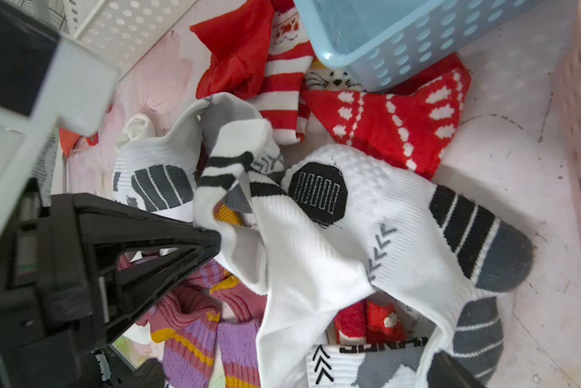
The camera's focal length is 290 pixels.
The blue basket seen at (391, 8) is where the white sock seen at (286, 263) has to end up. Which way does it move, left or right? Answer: Right.
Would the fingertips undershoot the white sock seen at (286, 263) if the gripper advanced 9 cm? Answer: Yes.
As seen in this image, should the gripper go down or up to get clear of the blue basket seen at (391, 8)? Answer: Down.
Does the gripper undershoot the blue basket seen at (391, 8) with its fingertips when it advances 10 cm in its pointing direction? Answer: Yes.
